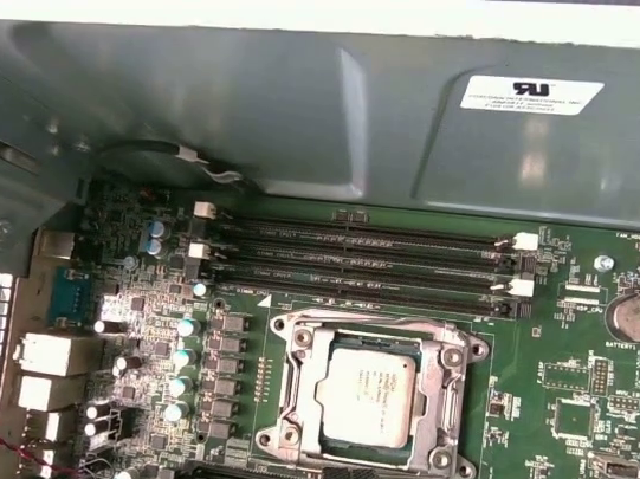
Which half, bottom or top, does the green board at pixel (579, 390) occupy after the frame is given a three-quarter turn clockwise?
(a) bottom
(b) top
(b) top
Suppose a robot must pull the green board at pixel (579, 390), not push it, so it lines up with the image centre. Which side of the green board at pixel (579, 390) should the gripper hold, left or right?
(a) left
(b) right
(a) left
